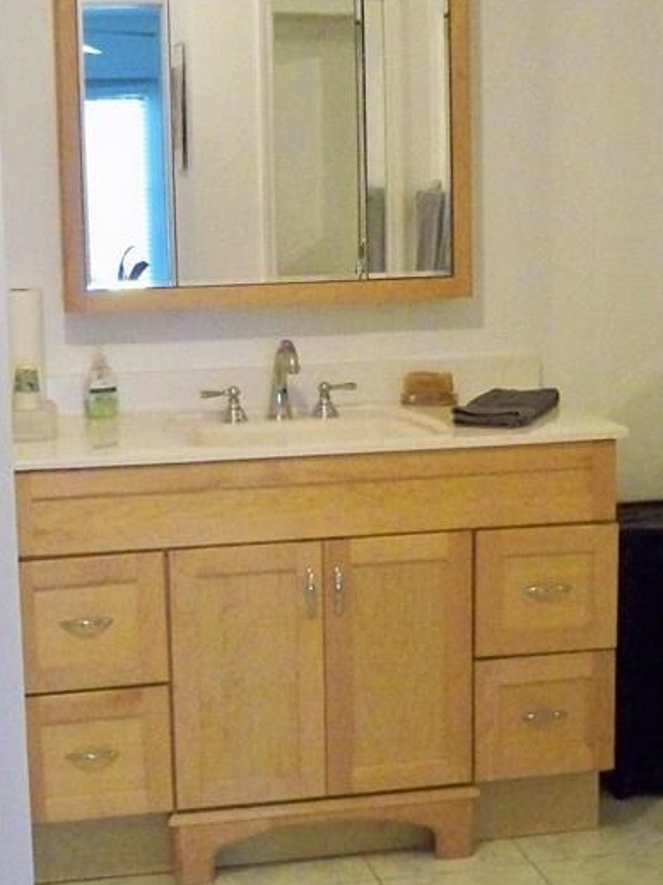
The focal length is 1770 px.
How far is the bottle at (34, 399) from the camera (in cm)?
357.5
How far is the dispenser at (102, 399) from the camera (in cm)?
342.1
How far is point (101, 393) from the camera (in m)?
3.397
